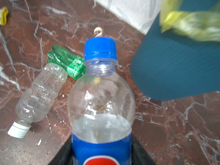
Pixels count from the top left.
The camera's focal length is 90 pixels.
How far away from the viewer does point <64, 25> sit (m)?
Point <64, 25> sits about 0.349m away.
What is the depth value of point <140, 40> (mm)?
It's about 422mm away.
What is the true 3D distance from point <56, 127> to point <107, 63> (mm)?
Around 229mm.
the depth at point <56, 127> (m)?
About 0.222m.
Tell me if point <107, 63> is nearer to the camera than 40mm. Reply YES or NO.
NO.
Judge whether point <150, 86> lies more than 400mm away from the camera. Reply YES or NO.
NO.
